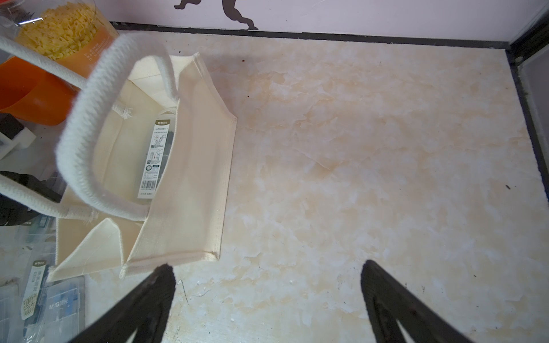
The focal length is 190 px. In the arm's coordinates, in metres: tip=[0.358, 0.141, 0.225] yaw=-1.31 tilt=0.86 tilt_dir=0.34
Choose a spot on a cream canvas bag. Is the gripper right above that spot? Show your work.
Cream canvas bag: at (190, 177)
Going straight down, the gripper lands at: (281, 259)
Offset right in the image ≈ -0.107 m
Offset up in the image ≈ 0.088 m
Image right, in the arm's axes = (cos(yaw), sin(yaw)) = (cos(-1.31), sin(-1.31)) = (0.258, -0.966)
Image up, in the arm's axes = (-sin(yaw), cos(yaw)) = (0.966, 0.258)
Move = offset right × image right + offset up × image up = -0.107 × (0.258, -0.966) + 0.088 × (0.966, 0.258) = (0.057, 0.126) m
Target = tip + move = (0.358, 0.141) + (0.057, 0.126) = (0.415, 0.267) m
Length of the move = √(0.057² + 0.126²) = 0.138 m
Lined up (within 0.02 m)? 0.138 ≥ 0.02, so no
